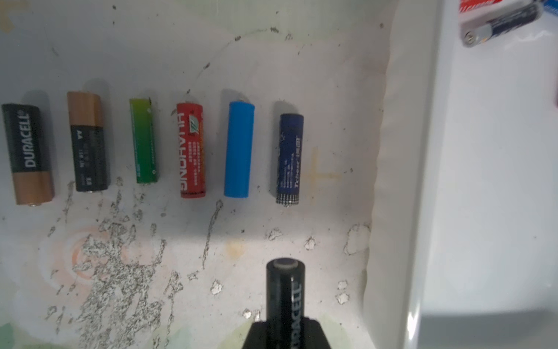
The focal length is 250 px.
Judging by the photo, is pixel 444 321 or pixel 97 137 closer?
pixel 97 137

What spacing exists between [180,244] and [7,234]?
0.096 meters

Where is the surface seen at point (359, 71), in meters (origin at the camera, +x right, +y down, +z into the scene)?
(0.047, -0.056, 0.145)

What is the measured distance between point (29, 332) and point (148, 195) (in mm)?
106

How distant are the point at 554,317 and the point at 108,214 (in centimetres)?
29.3

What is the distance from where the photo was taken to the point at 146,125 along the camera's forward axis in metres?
0.135

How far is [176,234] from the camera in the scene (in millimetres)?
149

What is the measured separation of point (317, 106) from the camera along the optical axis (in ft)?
0.479

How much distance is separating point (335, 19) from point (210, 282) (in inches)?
6.39

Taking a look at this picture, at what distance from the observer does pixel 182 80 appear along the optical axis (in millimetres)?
141

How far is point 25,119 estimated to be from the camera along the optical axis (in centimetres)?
13.0

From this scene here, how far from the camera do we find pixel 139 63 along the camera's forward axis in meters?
0.140

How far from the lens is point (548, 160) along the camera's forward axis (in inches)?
5.94

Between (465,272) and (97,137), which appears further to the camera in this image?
(465,272)

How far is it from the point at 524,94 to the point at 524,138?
0.024m

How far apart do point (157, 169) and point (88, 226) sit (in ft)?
0.167

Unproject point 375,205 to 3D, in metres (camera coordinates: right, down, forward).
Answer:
(0.055, 0.017, 0.141)

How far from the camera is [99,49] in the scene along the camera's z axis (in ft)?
0.453

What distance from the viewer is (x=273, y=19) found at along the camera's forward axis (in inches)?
5.55

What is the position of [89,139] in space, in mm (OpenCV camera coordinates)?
(-98, -17, 131)

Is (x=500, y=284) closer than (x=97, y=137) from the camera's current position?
No
